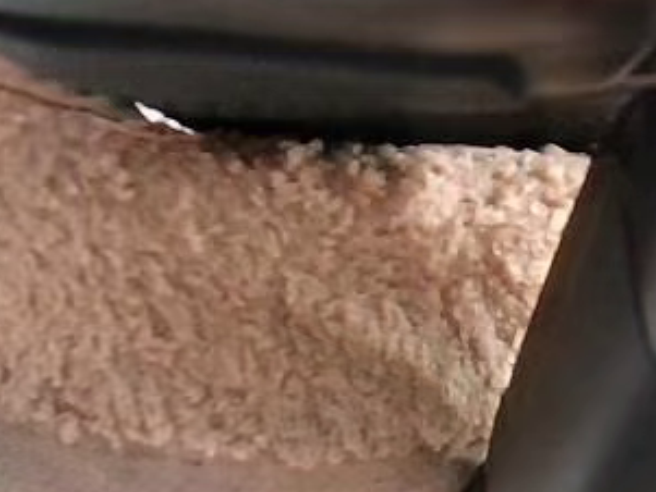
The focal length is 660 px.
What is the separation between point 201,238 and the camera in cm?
8.3

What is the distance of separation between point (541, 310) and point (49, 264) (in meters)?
0.056

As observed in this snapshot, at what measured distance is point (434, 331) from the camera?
3.19 inches

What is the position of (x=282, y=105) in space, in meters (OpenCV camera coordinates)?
(-0.004, -0.014, 0.073)

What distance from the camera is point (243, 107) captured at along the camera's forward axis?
0.245ft

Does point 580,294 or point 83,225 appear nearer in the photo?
point 580,294

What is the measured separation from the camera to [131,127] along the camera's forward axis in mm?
85

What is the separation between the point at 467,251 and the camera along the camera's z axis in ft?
0.265

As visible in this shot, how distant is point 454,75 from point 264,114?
0.077ft

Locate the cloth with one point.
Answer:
[164, 294]

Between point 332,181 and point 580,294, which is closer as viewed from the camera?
point 580,294

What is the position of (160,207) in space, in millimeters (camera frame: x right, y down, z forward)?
(-19, -4, 83)

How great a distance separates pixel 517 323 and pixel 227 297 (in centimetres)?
3.6

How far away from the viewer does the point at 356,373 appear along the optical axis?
0.082 metres

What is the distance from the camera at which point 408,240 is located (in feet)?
0.263

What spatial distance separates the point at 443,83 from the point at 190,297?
1.57 inches

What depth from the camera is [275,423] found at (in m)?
0.082
